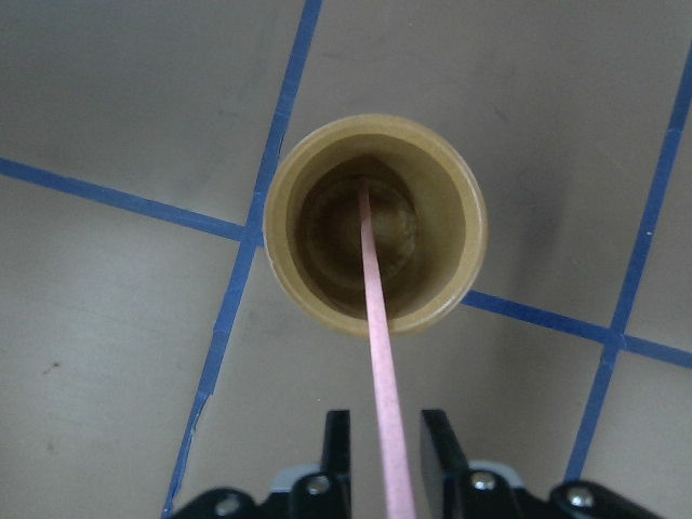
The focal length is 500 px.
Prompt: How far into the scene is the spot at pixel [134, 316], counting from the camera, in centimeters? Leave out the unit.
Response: 30.7

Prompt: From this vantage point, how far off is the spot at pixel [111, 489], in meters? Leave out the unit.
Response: 0.311

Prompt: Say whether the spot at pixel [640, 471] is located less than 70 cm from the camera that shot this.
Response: yes

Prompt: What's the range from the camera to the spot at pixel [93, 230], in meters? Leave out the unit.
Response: 0.305

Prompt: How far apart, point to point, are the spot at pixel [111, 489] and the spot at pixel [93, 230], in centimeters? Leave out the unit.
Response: 16.0

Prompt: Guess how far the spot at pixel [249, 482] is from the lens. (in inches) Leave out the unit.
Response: 12.3

